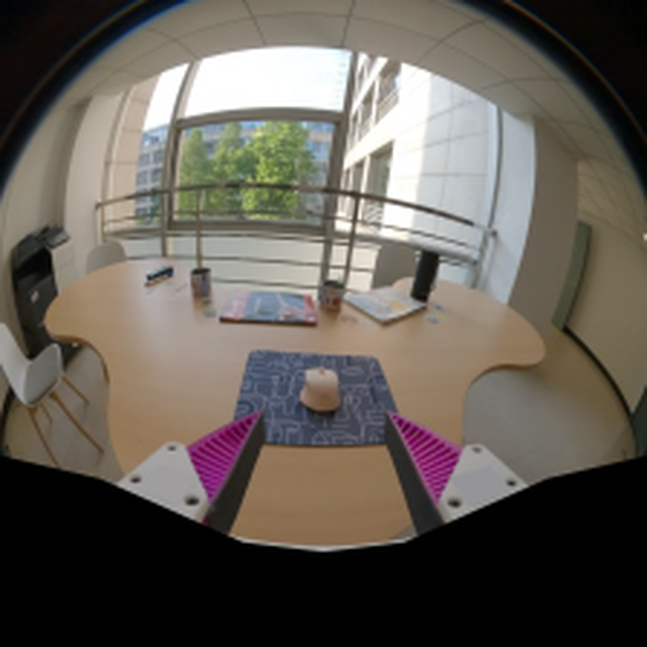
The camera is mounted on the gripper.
Of the spot at pixel (466, 189) and the spot at pixel (501, 376), which is a longer way from the camera?
Answer:
the spot at pixel (466, 189)
Need depth of the spot at pixel (515, 402) from the camera. Answer in m.
Answer:
0.49 meters
Along the viewing direction, how far away is the spot at pixel (296, 290) (m)?
Answer:
2.28 meters
What is the depth value of the spot at pixel (215, 218) (m)?
Answer:
1.93 meters
Give me the range from the camera to the spot at pixel (345, 267). Answer in m.
Answer:
2.12 meters
